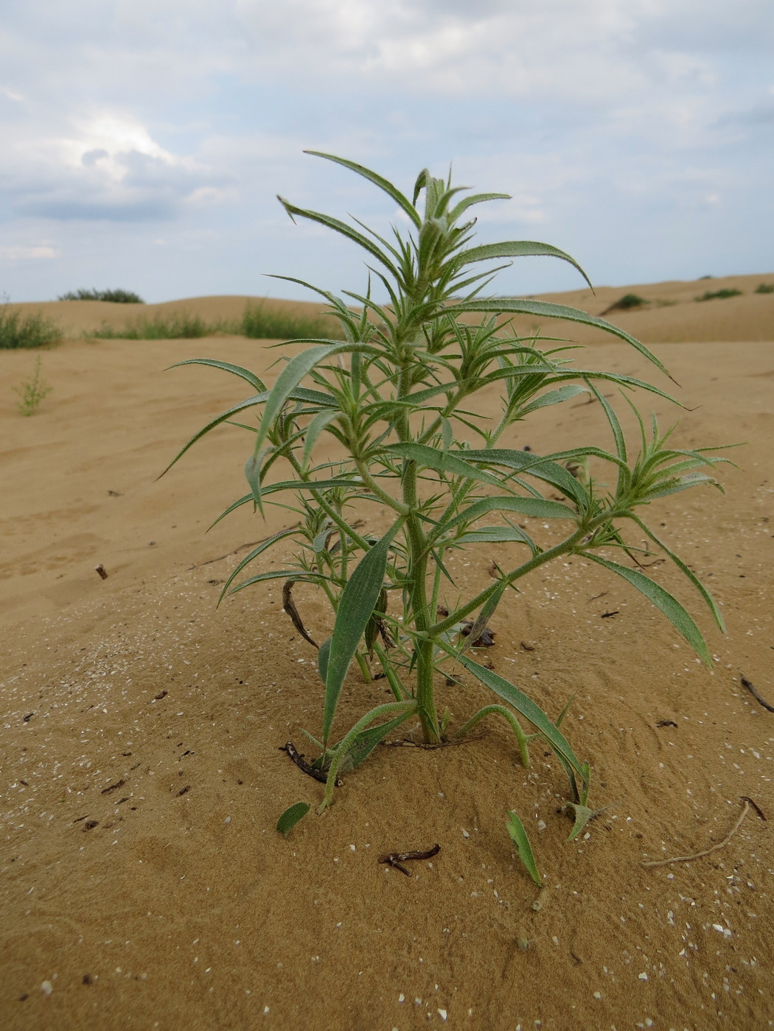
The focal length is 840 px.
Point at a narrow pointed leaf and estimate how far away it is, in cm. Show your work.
Position in the image: (354, 621)
Opposite edges: (323, 740), (399, 520)
Apparent size = sqrt((399 - 323)^2 + (740 - 520)^2) = 233 px
True size: about 11.5 cm
Distance = focal length * true size / apparent size = 840 * 11.5 / 233 = 41.5 cm
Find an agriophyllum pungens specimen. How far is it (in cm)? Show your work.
Position in the image: (438, 471)
Opposite edges: (422, 172), (453, 734)
Apparent size = sqrt((453 - 422)^2 + (734 - 172)^2) = 563 px
True size: about 30.5 cm
Distance = focal length * true size / apparent size = 840 * 30.5 / 563 = 45.5 cm
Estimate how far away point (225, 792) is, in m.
0.528
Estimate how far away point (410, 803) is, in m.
0.506
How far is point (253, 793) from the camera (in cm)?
52.4
